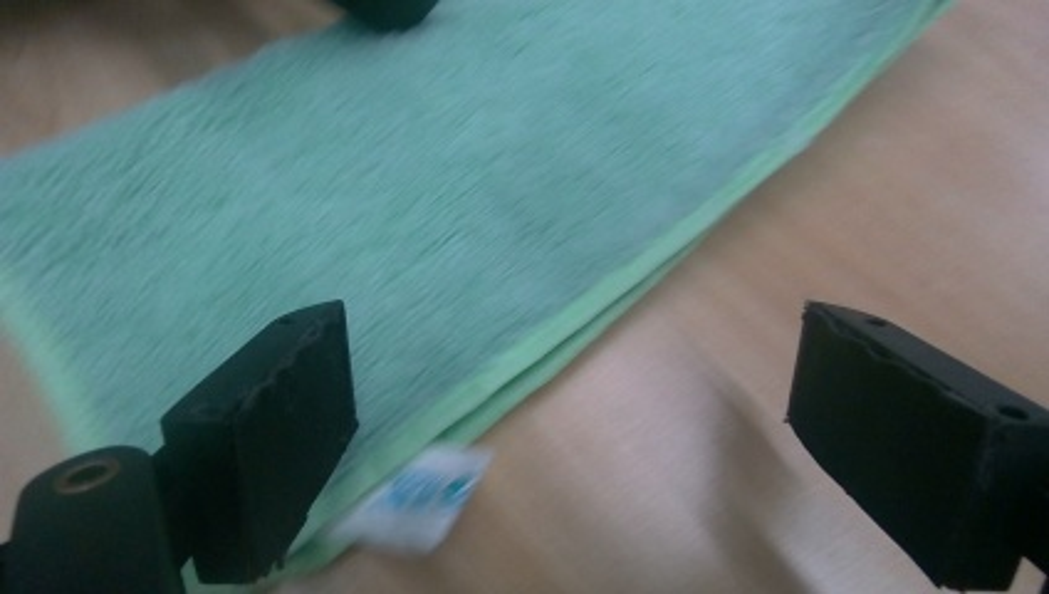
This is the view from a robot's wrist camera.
Grasp planning: width of the small white care tag?
1.5 centimeters
